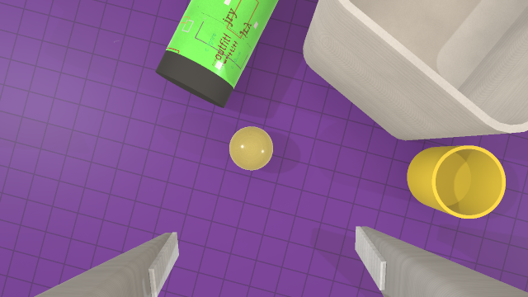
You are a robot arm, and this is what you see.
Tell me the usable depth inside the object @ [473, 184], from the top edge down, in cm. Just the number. 2.7
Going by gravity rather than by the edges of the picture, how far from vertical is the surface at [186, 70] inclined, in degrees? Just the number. 89
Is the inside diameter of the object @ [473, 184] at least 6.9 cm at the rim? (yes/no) No.
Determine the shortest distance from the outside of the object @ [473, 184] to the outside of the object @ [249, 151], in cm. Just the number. 10.6
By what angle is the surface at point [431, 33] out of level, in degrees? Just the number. 0
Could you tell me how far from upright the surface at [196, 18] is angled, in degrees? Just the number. 70
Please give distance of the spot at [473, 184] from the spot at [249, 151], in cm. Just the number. 16.8
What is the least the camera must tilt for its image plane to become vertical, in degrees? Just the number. 89
